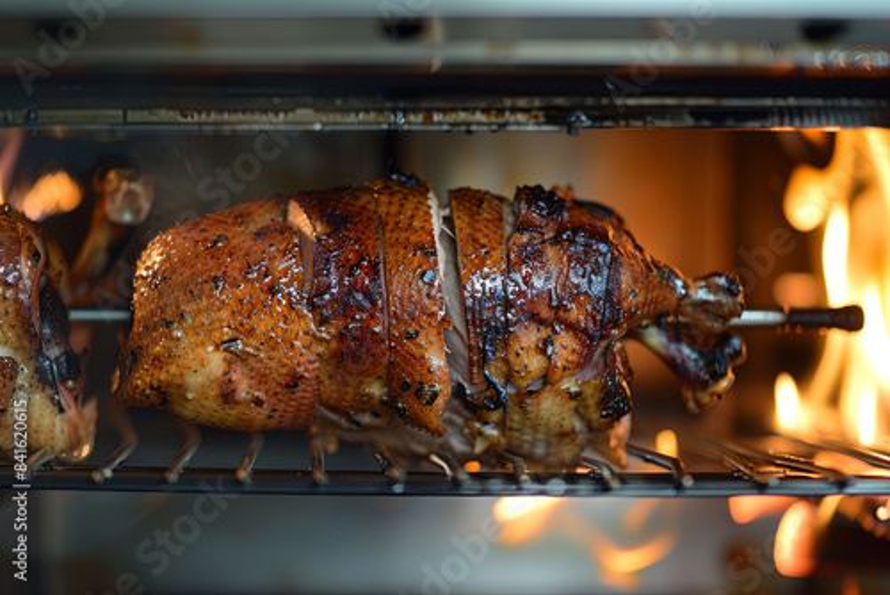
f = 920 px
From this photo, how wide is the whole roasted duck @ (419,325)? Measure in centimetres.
11.6 cm

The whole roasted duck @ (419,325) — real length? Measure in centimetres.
26.3 cm

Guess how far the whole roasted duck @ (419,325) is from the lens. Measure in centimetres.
39.3 cm

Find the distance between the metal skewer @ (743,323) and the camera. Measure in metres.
0.447 m

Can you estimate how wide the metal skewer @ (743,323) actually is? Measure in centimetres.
0.7 cm

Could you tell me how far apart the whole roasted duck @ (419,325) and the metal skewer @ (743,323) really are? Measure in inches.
6.5 in

